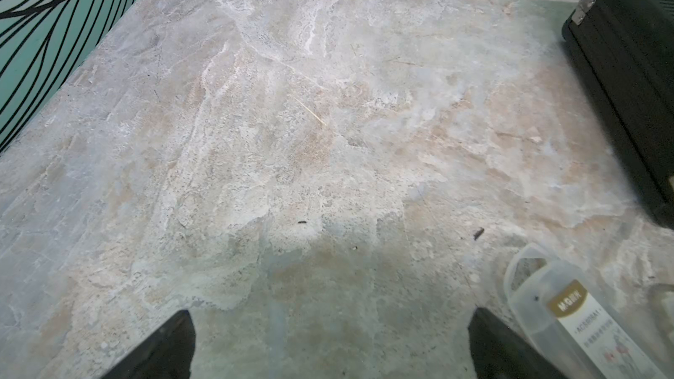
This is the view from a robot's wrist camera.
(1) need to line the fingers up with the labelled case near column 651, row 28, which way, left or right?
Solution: right
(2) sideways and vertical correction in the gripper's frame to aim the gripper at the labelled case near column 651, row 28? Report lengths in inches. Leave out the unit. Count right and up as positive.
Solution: (9.3, 2.9)
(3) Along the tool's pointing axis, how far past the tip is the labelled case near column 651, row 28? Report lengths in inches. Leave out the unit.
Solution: 6.4
